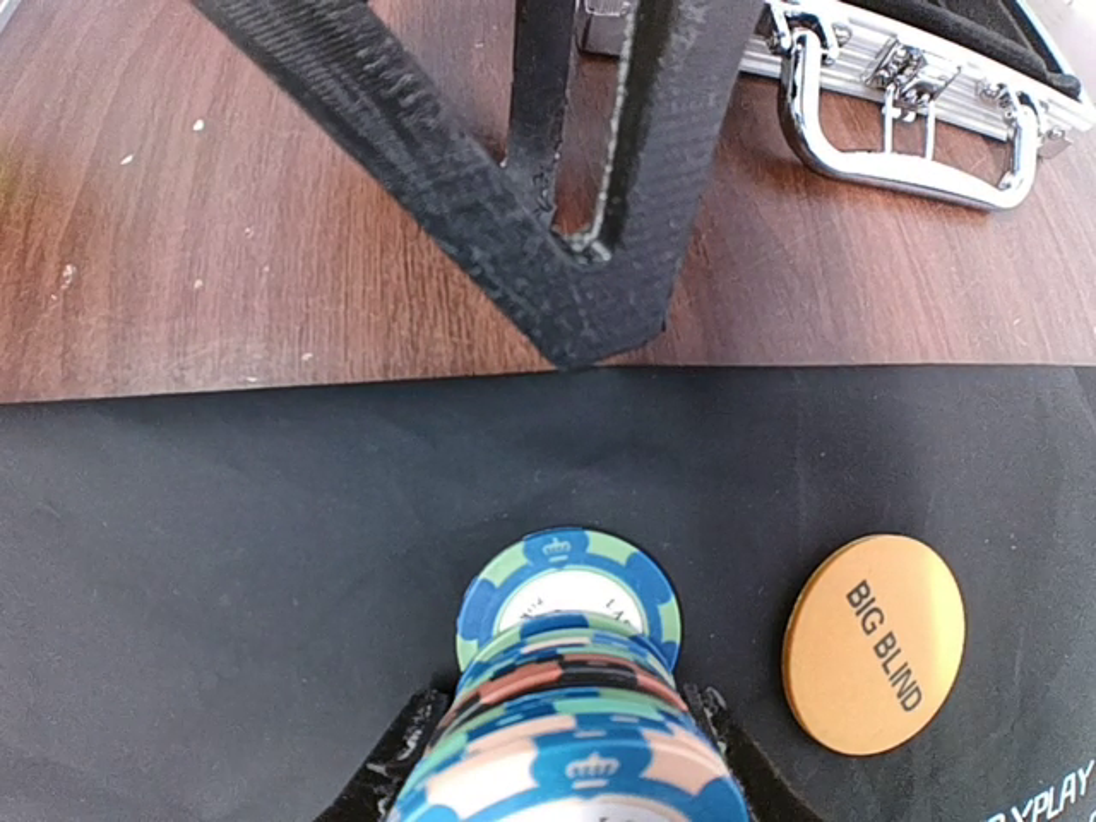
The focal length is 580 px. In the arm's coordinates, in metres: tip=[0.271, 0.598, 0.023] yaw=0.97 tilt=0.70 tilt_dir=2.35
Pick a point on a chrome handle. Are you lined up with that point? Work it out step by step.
Chrome handle: at (915, 175)
Spot straight below the gripper: (565, 718)
Error right in the picture ≈ 0.104 m
Error up in the picture ≈ 0.126 m
Picture right, in the arm's axes = (cos(yaw), sin(yaw)) = (cos(0.97), sin(0.97)) = (0.565, 0.825)
Picture up, in the arm's axes = (-sin(yaw), cos(yaw)) = (-0.825, 0.565)
Move = error right × picture right + error up × picture up = 0.104 × (0.565, 0.825) + 0.126 × (-0.825, 0.565) = (-0.045, 0.157) m
Goal = tip + move = (0.271, 0.598) + (-0.045, 0.157) = (0.226, 0.755) m
Length of the move = √((-0.045)² + 0.157²) = 0.163 m
Lined up (within 0.02 m)? 0.163 ≥ 0.02, so no
